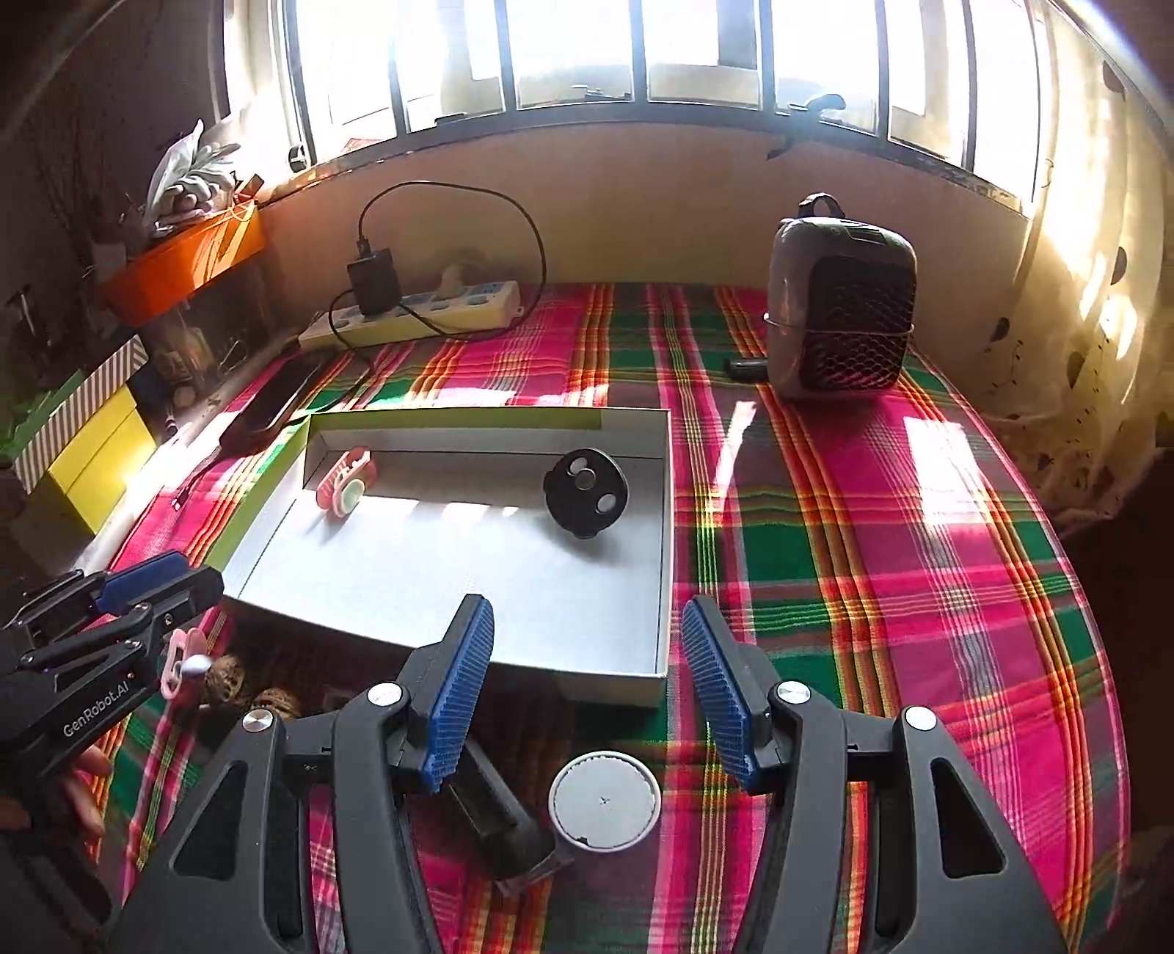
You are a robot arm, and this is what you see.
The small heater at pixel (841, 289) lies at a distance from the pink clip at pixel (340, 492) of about 13 inches.
